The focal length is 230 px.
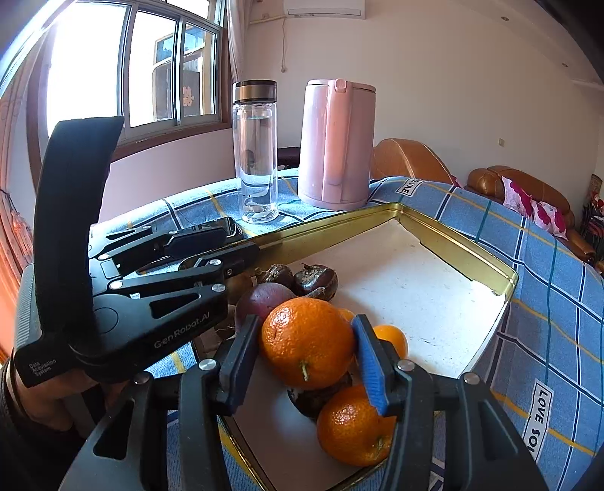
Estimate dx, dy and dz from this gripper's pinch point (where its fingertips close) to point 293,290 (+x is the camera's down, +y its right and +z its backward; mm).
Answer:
(-12, -10, -57)

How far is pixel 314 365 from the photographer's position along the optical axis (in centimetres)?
8.8

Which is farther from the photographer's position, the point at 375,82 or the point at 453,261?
the point at 375,82

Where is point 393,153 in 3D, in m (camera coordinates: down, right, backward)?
(-0.676, 0.564, -1.285)

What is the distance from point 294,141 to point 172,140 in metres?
1.41

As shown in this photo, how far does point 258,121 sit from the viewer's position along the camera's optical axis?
27.5cm

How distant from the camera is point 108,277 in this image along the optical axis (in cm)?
9.1

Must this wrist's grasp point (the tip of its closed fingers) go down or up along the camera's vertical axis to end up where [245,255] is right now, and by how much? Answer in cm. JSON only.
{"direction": "up", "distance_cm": 4.0}

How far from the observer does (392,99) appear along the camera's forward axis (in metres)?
1.80

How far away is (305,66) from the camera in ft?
5.70

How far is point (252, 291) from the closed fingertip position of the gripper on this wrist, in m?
0.04

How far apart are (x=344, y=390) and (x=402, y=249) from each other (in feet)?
0.71

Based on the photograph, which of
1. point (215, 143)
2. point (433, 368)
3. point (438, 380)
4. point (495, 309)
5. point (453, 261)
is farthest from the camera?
point (215, 143)

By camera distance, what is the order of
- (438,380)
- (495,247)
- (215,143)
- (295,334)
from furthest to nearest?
(215,143), (495,247), (295,334), (438,380)

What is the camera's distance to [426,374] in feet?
0.21

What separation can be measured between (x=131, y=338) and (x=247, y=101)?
309mm

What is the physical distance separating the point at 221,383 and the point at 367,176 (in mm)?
411

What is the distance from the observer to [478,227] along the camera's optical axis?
298mm

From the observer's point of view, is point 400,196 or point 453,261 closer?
point 453,261

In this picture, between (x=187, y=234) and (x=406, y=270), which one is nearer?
(x=187, y=234)

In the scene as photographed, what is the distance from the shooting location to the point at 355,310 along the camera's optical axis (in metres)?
0.20

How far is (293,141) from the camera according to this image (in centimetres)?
224.6

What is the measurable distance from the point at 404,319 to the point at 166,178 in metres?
1.51

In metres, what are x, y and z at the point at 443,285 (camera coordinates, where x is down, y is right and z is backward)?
(0.028, 0.155, -0.225)

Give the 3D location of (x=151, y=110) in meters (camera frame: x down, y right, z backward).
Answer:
(-1.018, -1.044, -1.070)

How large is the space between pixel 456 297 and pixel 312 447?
0.664ft

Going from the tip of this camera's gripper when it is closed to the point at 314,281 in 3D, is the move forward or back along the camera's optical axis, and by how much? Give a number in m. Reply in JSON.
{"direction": "forward", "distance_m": 0.053}
